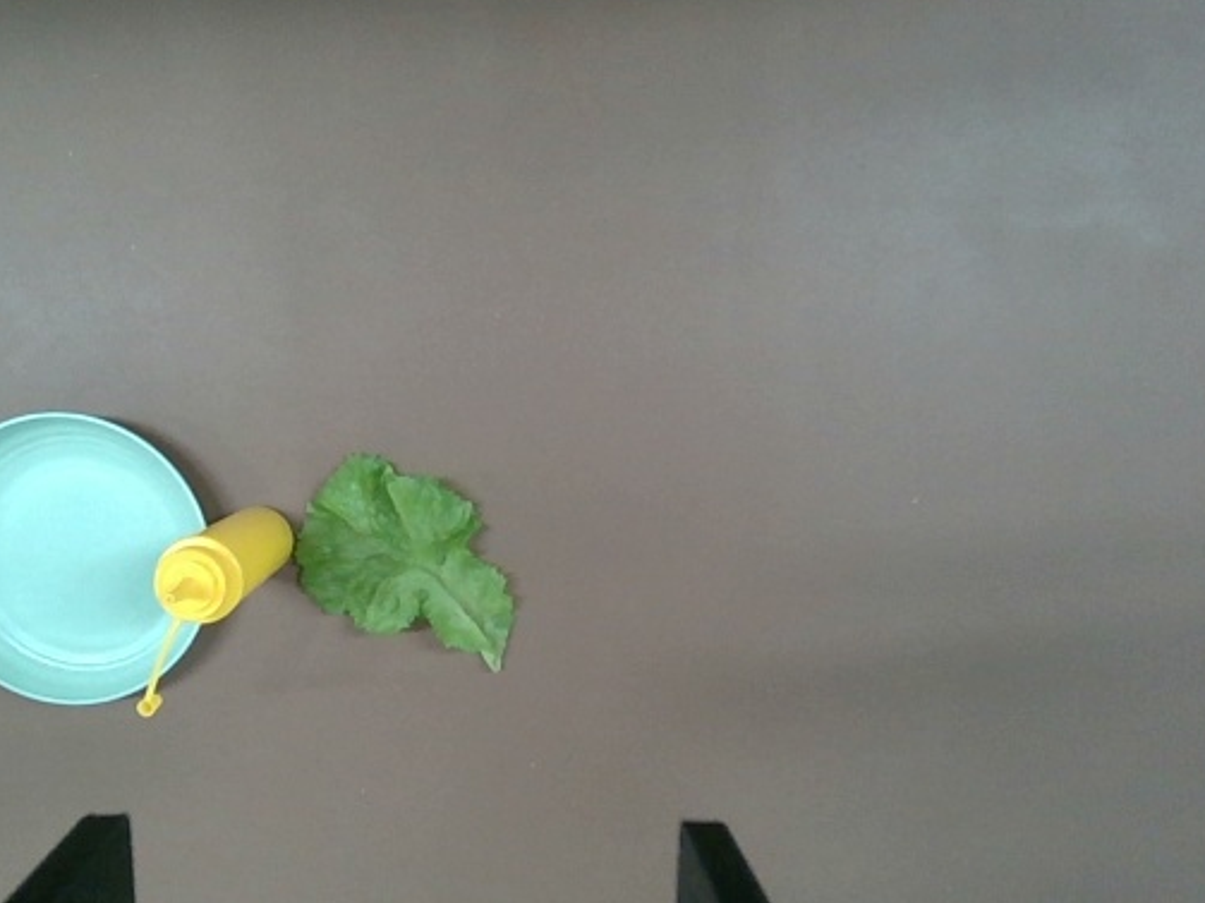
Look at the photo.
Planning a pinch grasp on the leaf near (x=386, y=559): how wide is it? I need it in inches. About 5.6 in
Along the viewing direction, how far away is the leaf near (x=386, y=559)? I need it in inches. About 24.6 in
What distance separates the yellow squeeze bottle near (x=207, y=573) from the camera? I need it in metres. About 0.482 m
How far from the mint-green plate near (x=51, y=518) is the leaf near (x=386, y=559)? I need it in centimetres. About 23.1 cm
